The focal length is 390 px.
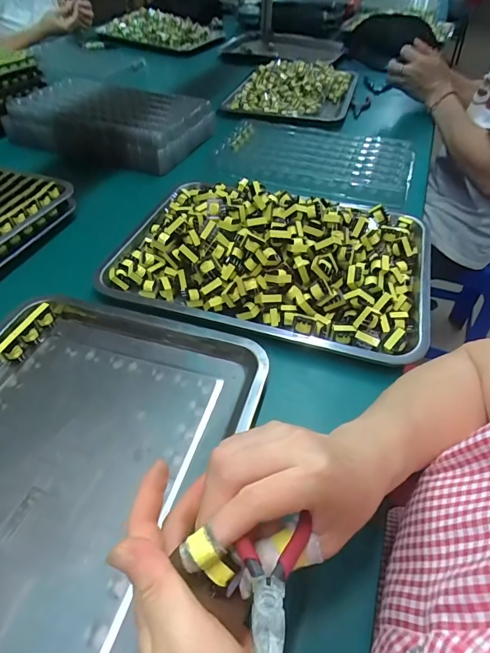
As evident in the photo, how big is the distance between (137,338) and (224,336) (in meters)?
0.099

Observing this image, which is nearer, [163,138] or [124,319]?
[124,319]

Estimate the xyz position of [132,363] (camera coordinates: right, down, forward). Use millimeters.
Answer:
(-118, 39, 403)

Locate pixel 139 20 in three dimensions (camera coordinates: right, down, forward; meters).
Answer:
(-0.351, -1.014, 1.277)

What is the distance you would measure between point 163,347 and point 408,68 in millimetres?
820

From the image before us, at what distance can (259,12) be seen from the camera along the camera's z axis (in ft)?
4.783

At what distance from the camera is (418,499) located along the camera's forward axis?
0.886 ft

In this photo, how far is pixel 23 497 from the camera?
31.2cm

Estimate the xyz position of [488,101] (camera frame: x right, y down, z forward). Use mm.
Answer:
(483, -448, 765)

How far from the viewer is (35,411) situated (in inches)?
14.44

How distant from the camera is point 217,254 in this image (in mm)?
442

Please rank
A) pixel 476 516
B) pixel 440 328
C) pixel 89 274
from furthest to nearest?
pixel 440 328 > pixel 89 274 > pixel 476 516

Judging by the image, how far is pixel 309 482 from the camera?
0.199 meters

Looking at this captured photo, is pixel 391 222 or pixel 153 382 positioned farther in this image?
pixel 391 222

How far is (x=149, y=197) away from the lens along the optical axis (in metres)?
0.716

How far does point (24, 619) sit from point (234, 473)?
0.624 ft

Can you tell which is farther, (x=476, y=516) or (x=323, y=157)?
(x=323, y=157)

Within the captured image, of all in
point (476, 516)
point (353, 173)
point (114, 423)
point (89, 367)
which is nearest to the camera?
point (476, 516)

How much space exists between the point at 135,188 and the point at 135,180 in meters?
0.015

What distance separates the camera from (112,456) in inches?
13.39

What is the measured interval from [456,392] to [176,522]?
0.804 ft

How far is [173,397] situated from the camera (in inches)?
14.84

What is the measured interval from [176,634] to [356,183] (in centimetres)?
63.5
